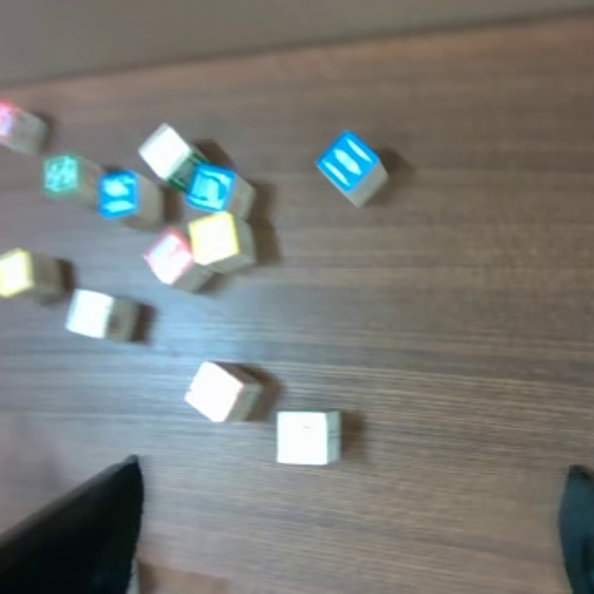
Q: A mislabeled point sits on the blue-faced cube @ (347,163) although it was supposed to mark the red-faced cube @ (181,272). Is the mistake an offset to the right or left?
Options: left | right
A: right
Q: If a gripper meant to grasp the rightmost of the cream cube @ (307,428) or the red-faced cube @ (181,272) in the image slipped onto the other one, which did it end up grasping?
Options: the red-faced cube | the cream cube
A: the red-faced cube
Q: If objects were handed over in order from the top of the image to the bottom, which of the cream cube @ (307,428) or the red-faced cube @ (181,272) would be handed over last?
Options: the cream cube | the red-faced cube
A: the cream cube
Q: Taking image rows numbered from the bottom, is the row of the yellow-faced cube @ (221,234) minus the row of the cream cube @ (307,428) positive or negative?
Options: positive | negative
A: positive
